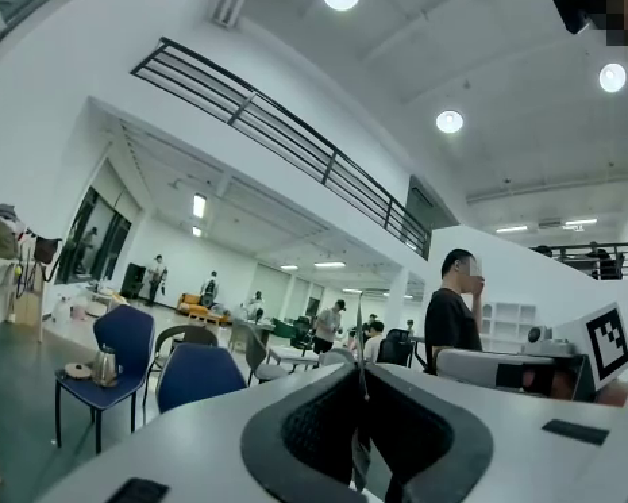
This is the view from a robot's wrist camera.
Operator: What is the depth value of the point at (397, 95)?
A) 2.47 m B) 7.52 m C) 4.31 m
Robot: C)
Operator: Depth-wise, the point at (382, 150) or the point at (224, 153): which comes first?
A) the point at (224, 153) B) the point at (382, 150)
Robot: A)
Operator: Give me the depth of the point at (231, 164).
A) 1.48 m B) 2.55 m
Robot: B)
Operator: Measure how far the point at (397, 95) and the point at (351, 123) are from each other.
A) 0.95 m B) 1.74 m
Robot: B)
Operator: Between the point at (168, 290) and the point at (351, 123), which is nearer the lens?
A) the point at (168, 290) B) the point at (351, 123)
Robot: B)
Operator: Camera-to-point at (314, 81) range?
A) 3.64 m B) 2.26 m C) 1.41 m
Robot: A)
